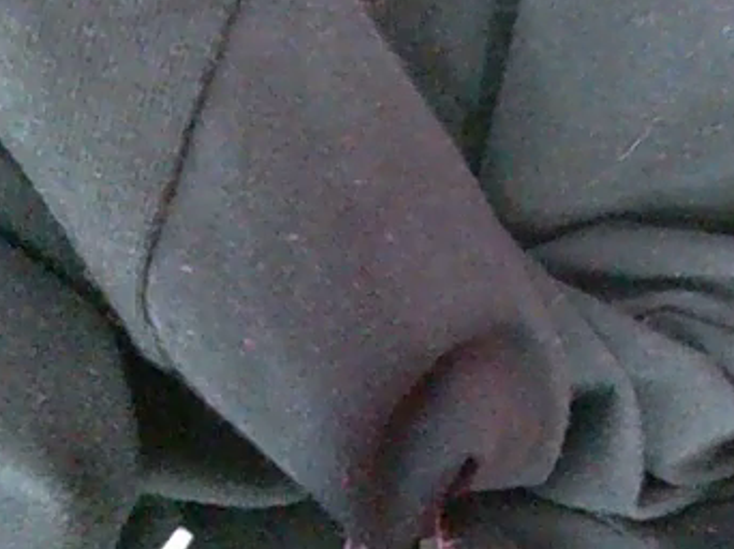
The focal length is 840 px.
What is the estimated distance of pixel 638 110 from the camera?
4.25 inches

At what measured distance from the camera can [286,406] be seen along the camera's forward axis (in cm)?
9.5

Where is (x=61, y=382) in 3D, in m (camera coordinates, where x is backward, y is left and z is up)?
(-0.101, 0.036, -0.013)

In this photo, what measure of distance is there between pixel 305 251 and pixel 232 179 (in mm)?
11

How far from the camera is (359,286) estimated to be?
9.6 centimetres

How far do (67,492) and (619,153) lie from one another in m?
0.083

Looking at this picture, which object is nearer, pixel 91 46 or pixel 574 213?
pixel 91 46

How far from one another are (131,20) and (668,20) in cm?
6.3

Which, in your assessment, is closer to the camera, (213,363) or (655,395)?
(213,363)

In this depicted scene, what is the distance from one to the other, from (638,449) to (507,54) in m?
0.057

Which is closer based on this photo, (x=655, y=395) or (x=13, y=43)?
(x=13, y=43)

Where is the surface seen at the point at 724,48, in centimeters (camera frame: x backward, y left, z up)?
(-10.4, -4.4, 2.8)

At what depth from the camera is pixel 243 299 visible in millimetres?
93

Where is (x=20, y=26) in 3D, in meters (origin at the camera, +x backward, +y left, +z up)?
(-0.085, 0.034, 0.024)

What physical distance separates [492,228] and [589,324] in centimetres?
2.1

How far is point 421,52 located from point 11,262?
2.30 inches

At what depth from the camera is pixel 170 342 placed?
0.308ft

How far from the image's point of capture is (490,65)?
0.117m

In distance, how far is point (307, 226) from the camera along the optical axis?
3.69 inches

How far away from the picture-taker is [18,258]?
0.102 m

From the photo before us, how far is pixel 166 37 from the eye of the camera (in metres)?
0.088
